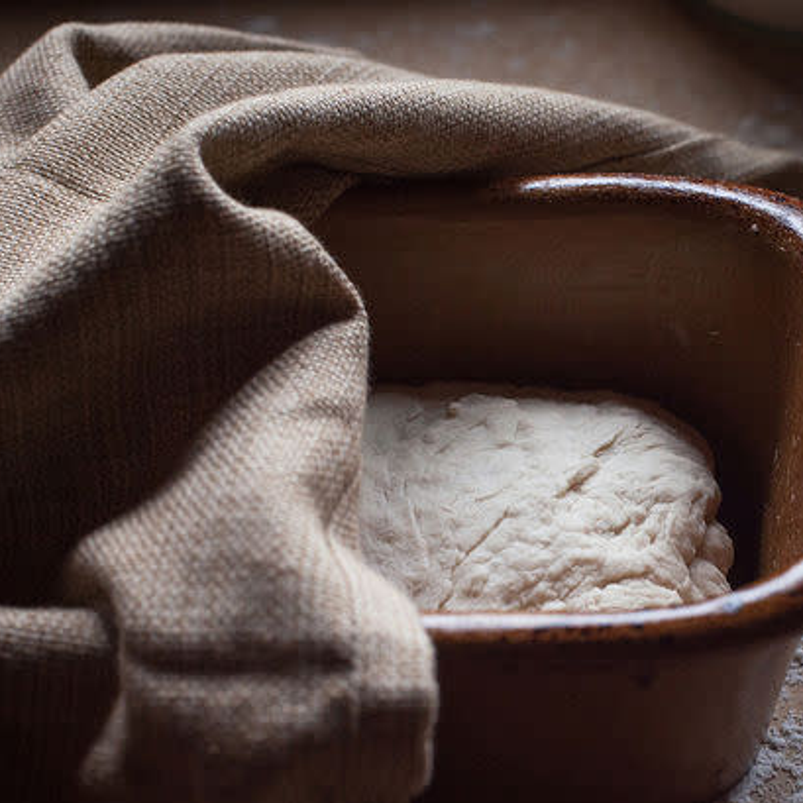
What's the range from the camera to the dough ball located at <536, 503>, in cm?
47.8 cm.
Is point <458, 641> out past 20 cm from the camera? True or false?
True.
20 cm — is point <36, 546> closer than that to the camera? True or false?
False.
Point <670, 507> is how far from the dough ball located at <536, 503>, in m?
0.034 m.
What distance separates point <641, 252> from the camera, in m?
0.504 m.
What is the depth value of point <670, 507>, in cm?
47.6 cm.
